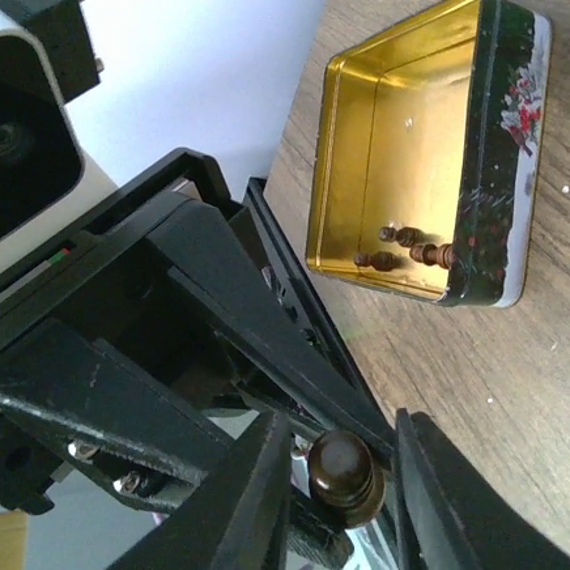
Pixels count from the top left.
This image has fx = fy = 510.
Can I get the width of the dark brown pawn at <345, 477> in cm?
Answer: Around 1.2 centimetres, I'd say.
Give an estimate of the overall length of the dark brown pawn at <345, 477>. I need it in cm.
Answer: About 1.8 centimetres.
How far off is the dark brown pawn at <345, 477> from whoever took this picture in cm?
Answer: The camera is 9.1 centimetres from the dark brown pawn at <345, 477>.
